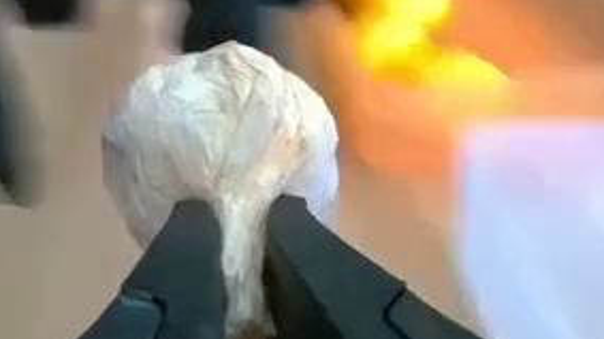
- is the camera less than 200 millimetres away from the spot at 88,207
(Y/N)
- N
- Please determine how far apart the spot at 88,207 and the spot at 541,235 are.
- approx. 243 millimetres
- Checking: how far is the bulb seen at 220,139 from my camera right now?
- approx. 109 millimetres
